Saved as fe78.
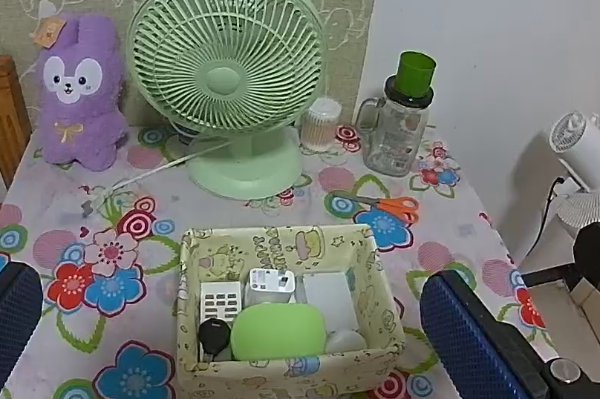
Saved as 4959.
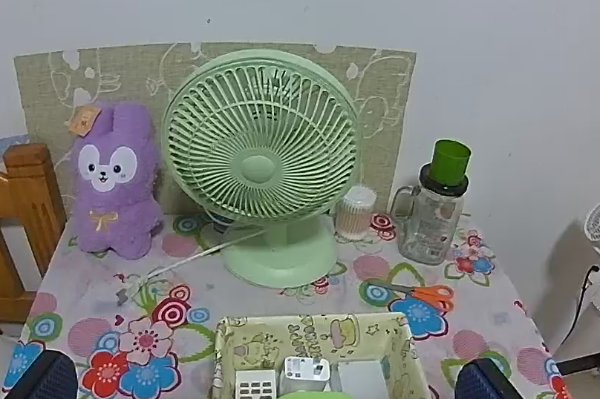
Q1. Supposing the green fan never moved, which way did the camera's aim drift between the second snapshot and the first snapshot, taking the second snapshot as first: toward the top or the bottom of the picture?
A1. the bottom

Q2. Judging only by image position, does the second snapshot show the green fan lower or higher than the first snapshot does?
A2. lower

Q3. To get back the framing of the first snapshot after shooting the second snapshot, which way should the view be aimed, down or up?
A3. down

